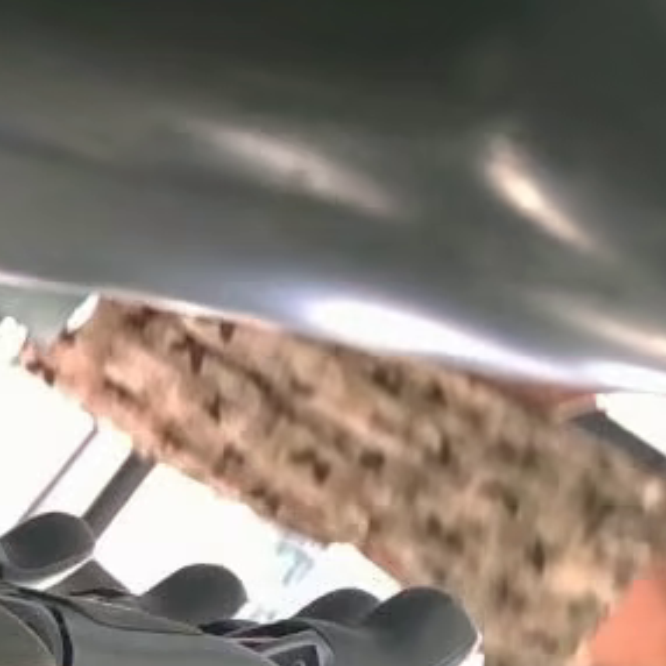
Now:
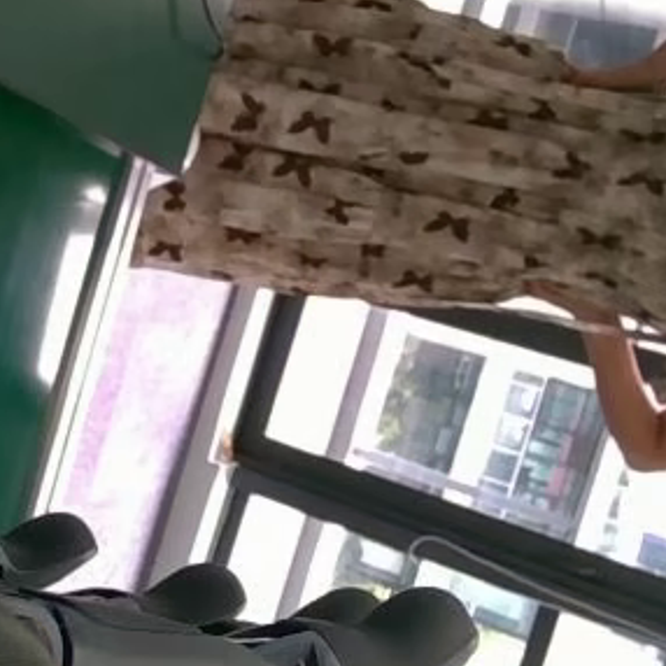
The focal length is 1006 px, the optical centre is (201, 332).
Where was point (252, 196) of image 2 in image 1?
[141, 358]
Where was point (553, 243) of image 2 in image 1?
[401, 517]
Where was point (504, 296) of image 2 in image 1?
[339, 544]
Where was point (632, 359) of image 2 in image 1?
hidden
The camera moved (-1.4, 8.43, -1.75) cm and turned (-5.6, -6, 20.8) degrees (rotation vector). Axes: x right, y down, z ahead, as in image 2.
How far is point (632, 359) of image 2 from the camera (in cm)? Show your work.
Same point in image 1: hidden, so can't triangulate
Estimated depth ≈ 114.7 cm
